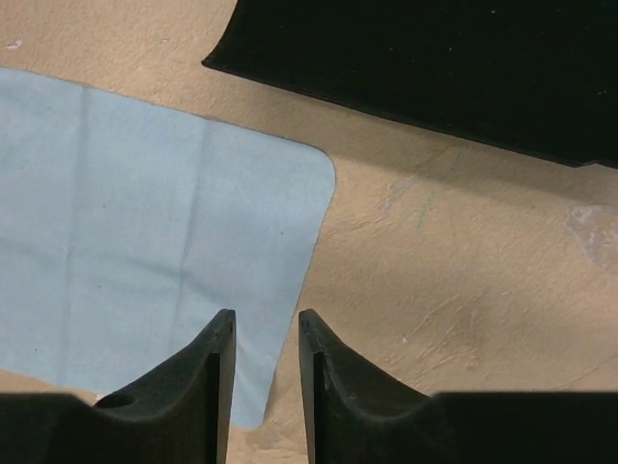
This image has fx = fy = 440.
To line the gripper up with the light blue cloth at <138, 217>, it needs to move 53 mm left.
Along the gripper's pointing direction, the light blue cloth at <138, 217> lies ahead of the fingertips by 47 mm.
